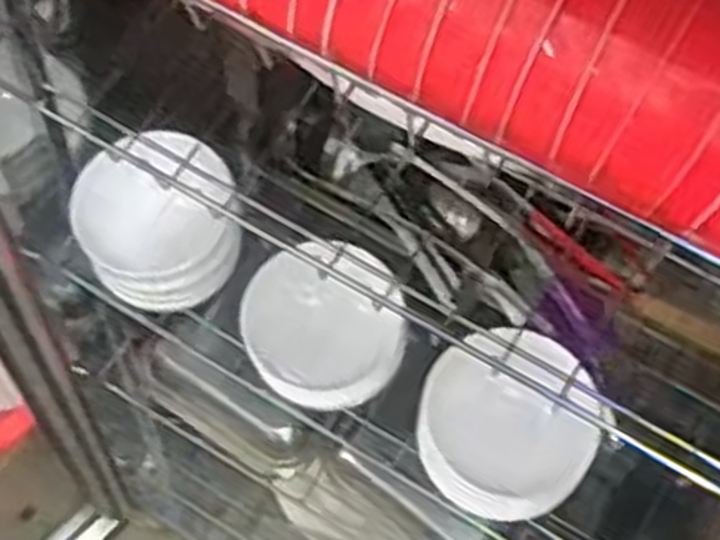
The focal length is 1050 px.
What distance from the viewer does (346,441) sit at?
103.8cm

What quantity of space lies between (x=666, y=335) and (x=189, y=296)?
363 millimetres

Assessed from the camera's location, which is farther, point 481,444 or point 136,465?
point 136,465

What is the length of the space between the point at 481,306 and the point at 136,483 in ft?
2.407

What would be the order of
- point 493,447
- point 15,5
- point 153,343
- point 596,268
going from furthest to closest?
point 153,343
point 596,268
point 493,447
point 15,5

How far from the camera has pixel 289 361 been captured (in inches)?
32.00

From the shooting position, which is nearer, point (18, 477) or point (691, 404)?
point (691, 404)

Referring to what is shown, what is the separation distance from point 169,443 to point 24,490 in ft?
1.006

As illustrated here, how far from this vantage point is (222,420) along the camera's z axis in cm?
109.8

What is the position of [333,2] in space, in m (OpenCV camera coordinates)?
(-0.016, -0.158, 0.630)

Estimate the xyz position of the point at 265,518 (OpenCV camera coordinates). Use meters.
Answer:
(-0.125, 0.330, 1.379)

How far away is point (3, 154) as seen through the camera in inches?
30.53

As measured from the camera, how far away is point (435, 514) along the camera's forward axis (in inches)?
42.00

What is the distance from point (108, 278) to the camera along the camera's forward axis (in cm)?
82.1

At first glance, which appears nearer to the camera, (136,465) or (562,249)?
(562,249)

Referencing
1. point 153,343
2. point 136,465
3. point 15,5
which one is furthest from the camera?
point 136,465

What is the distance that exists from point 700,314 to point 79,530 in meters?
0.917

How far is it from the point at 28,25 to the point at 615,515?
2.377 feet

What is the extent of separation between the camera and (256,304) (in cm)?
80.2

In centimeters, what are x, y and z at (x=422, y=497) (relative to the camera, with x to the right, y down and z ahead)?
(6.2, 22.8, 105.2)

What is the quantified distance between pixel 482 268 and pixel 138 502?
0.760 metres

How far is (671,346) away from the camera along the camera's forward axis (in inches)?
31.10

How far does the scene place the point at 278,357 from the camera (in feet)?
2.662
